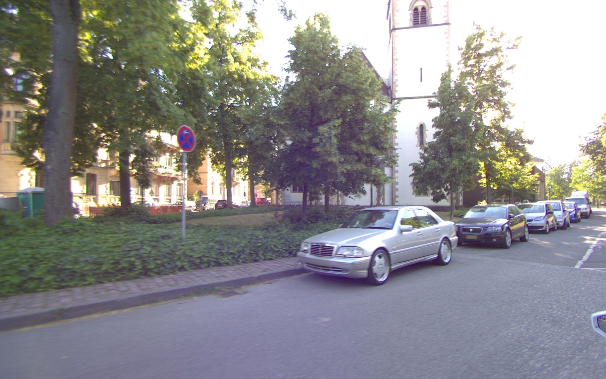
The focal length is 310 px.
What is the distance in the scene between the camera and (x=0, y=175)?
84.5 feet

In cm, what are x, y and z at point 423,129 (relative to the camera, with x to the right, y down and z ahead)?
(1286, -658, 3391)

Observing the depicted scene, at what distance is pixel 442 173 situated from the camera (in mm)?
18608

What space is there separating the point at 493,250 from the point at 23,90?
20186mm

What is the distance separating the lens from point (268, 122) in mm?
12036

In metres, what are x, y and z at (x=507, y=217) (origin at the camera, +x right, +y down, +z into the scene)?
(6.96, 0.85, 10.69)

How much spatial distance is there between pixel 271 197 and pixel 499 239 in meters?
36.5

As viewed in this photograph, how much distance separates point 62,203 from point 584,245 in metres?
14.7

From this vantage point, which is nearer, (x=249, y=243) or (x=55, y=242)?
(x=55, y=242)

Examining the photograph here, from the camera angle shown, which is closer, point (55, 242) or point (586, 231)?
point (55, 242)

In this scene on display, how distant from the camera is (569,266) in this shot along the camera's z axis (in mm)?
6813

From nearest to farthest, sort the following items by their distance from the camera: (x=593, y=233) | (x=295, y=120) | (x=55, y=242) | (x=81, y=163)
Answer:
(x=55, y=242) < (x=295, y=120) < (x=593, y=233) < (x=81, y=163)

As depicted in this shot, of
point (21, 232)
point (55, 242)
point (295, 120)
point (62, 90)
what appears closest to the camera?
point (55, 242)

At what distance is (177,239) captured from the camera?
6900 mm

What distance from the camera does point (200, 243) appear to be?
22.8ft

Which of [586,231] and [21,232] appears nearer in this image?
[21,232]

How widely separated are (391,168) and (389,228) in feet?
96.4

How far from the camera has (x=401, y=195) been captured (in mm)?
34165

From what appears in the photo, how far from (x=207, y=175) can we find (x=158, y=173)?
47.4ft

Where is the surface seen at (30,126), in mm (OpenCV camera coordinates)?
(-14083, -3200, 15936)

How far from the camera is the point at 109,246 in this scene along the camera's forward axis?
6160mm

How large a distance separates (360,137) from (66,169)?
8.54 metres

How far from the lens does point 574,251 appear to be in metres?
8.89
